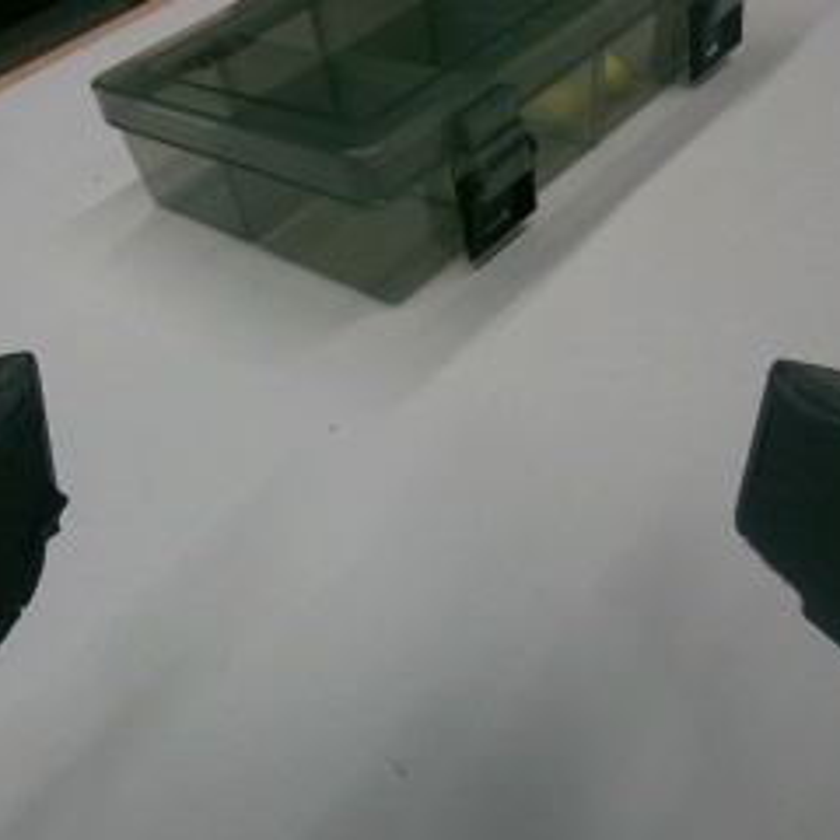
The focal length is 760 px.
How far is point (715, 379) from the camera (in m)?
0.168
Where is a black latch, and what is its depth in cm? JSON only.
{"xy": [495, 145], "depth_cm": 19.4}
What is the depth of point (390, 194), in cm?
18.3
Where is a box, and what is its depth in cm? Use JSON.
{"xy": [355, 131], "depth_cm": 18.5}
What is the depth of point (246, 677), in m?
0.141
